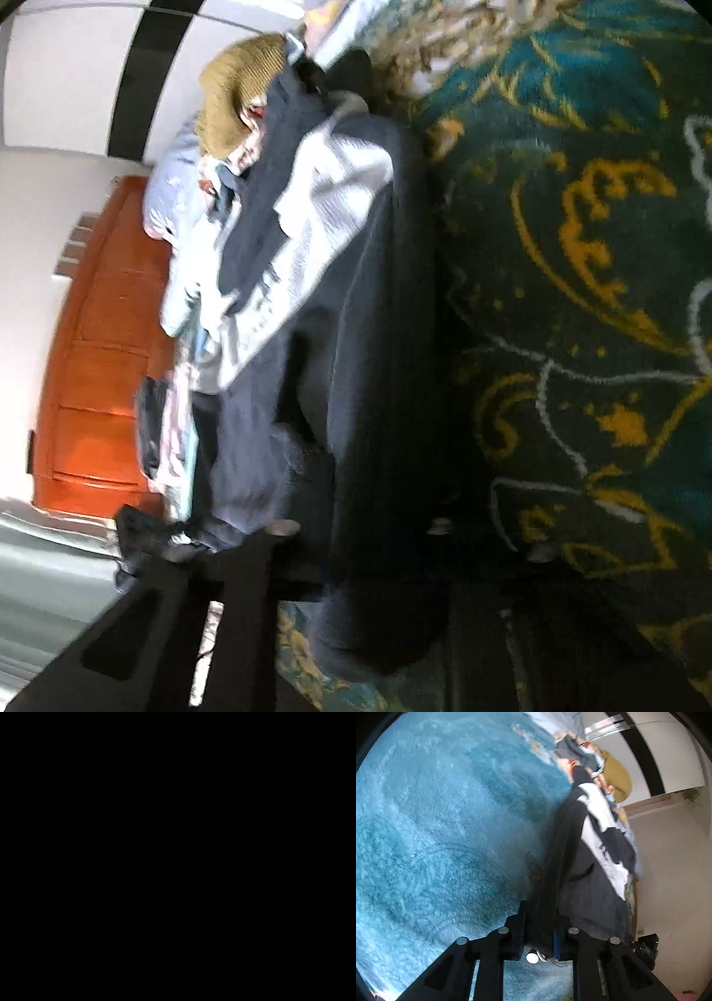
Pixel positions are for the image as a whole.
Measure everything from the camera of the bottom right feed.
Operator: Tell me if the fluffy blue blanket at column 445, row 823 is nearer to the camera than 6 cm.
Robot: no
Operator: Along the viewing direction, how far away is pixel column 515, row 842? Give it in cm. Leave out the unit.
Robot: 12.1
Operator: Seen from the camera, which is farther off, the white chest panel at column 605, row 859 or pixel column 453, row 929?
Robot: white chest panel at column 605, row 859
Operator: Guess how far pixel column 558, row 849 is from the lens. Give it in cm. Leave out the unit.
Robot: 12.8
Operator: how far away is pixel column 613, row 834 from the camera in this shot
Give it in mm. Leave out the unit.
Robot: 293
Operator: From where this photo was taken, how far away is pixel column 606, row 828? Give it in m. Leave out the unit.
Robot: 0.284
